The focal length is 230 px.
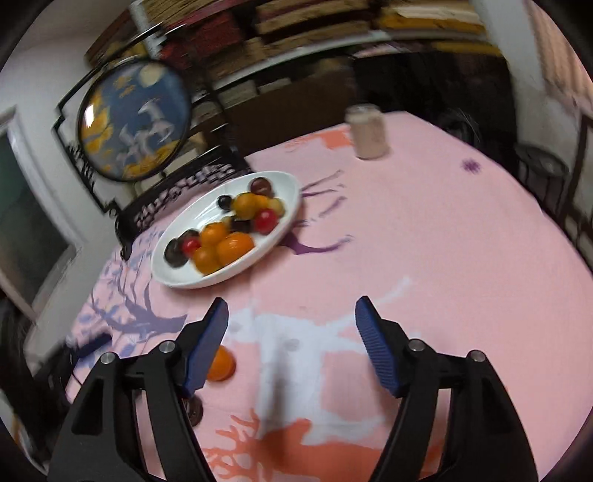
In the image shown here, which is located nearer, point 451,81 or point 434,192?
point 434,192

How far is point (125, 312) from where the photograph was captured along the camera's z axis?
11.67 inches

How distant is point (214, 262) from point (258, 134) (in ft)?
3.390

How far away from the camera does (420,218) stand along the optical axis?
8.86 inches

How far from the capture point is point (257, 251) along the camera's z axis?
0.769 feet

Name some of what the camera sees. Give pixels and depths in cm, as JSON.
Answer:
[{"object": "plum", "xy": [195, 410], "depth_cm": 14.9}, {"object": "pale can", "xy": [367, 132], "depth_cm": 33.2}, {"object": "white oval plate", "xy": [174, 276], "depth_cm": 29.5}, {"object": "dark stand", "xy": [133, 119], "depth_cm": 36.4}]

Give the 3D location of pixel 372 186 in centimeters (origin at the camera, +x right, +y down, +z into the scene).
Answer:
(11.1, -7.8, 30.2)

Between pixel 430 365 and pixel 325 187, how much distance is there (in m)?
0.311

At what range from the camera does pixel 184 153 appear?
113.3 centimetres

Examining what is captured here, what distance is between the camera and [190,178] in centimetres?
49.3

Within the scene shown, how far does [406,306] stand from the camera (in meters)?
0.165

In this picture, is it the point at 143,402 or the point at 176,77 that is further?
the point at 176,77

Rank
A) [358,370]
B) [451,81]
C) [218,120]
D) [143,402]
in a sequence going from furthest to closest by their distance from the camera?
1. [451,81]
2. [218,120]
3. [143,402]
4. [358,370]

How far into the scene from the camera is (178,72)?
1.156ft

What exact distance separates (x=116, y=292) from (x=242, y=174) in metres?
0.401

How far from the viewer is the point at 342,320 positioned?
0.180 m

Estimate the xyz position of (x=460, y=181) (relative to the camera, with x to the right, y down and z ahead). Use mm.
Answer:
(222, -80, 236)

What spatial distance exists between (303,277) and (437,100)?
240.1cm
